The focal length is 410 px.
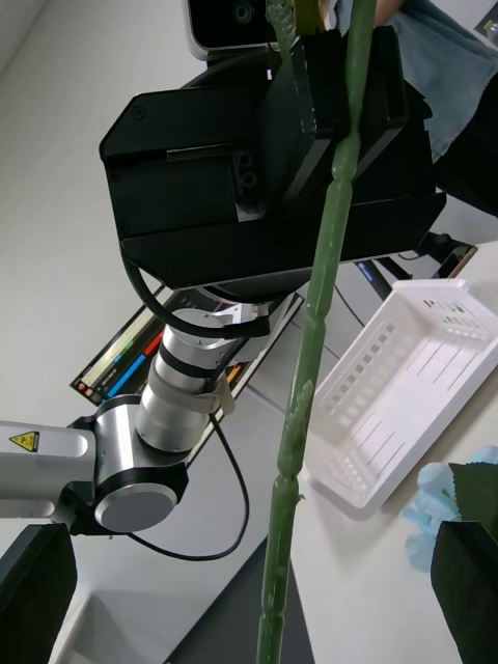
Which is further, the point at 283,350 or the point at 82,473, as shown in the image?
the point at 283,350

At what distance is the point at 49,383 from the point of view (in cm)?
237.6

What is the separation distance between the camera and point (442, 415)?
0.550 metres

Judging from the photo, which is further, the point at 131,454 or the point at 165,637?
the point at 165,637

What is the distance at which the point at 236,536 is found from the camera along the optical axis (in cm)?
260.1

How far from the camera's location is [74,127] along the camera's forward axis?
223.9 centimetres

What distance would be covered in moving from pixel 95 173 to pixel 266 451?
6.279ft

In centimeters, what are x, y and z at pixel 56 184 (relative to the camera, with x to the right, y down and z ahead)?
(-105.1, -83.9, 227.3)

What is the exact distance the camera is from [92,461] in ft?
1.342

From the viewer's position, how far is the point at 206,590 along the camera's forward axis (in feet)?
8.702

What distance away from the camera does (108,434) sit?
1.402ft

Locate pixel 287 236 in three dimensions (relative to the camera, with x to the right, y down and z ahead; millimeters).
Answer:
(15, -33, 138)

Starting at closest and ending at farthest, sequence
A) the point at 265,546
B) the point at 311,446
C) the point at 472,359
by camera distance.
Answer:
the point at 472,359, the point at 311,446, the point at 265,546

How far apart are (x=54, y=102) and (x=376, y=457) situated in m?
2.479

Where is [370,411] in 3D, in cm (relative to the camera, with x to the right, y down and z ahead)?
(24.9, 15.3, 79.8)

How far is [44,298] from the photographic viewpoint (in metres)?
2.342

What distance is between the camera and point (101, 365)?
1905mm

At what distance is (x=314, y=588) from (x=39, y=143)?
2505 millimetres

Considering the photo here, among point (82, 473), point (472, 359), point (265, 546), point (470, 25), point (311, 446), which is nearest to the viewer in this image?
point (82, 473)

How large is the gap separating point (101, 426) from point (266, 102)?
15.66 inches

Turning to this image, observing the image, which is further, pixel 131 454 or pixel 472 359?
pixel 472 359

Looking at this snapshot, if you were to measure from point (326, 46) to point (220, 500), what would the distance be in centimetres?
272.2

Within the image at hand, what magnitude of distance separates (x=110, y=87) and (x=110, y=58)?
148 millimetres
